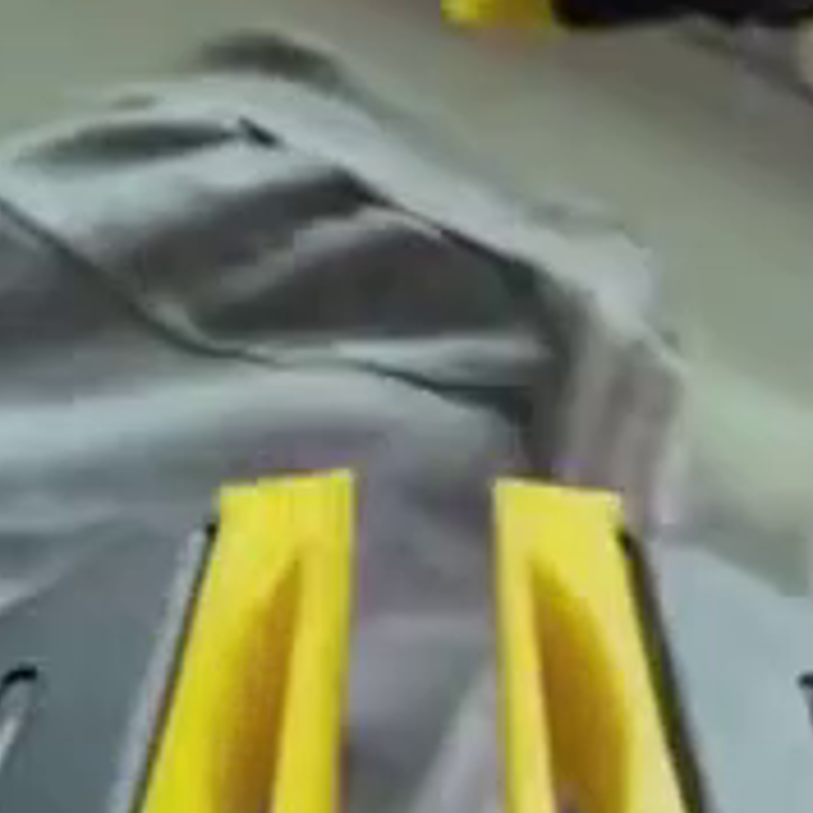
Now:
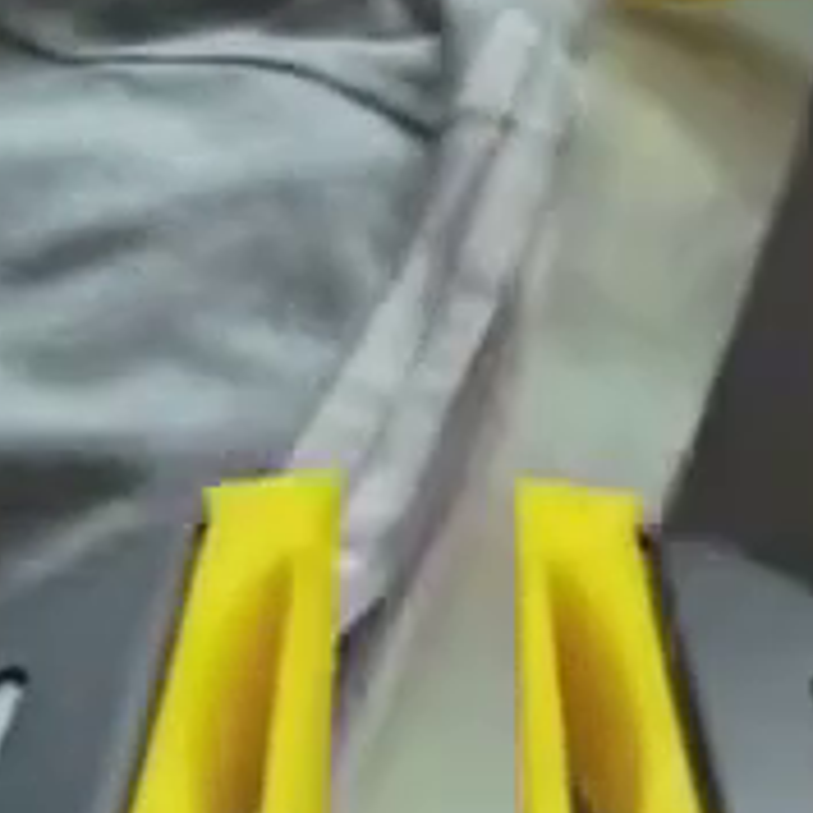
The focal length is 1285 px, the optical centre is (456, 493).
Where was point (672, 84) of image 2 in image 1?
[754, 369]
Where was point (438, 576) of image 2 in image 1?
out of view
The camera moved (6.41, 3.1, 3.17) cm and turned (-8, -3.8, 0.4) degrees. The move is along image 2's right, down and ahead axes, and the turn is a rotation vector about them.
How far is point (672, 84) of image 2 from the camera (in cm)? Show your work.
Match in image 1: (754, 369)
Lens distortion: too large to triangulate
Estimated depth ≈ 39.1 cm
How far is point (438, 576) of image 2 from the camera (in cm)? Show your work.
Match in image 1: out of view, so can't triangulate
Estimated depth ≈ 27.5 cm
